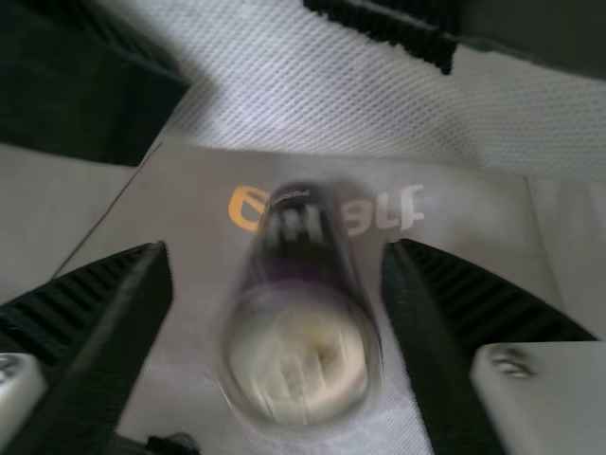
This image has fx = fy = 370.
Find how much deeper the surface at <406, 173> is than the surface at <425, 293> in this image. (in cm) No need to be exact. Answer: 22 centimeters
Which of the surface at <491, 250> and the can at <298, 355> is at the front, depth-wise? Answer: The can at <298, 355>
Between the surface at <425, 293> and the can at <298, 355>, what's the distance (cm)? No need to be exact. Answer: 4 centimeters
Can you measure the surface at <491, 250> to the surface at <444, 342> (cm)? No need to be exact. Answer: 22 centimeters
